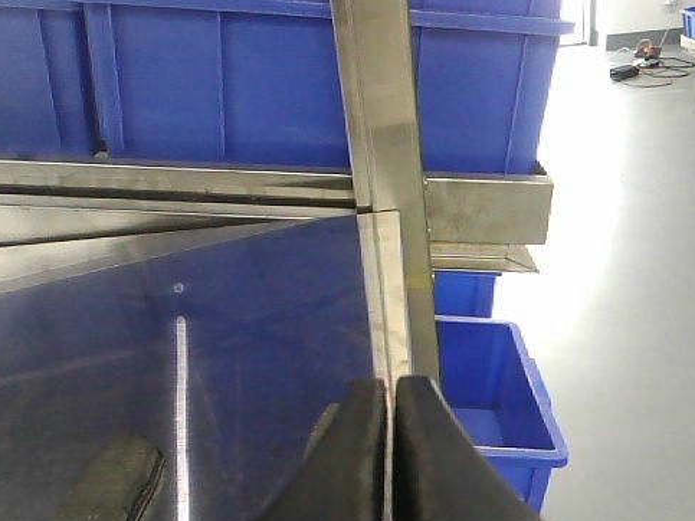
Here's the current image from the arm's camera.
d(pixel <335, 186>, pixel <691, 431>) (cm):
126.0
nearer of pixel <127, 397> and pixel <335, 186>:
pixel <127, 397>
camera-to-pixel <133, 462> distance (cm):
35.8
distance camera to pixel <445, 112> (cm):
71.4
